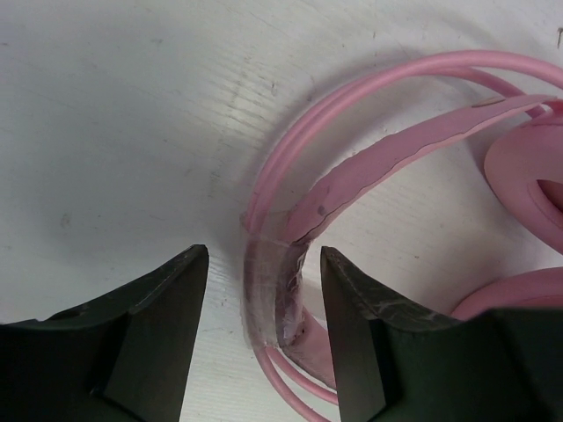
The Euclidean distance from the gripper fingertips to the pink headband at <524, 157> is 5 inches.
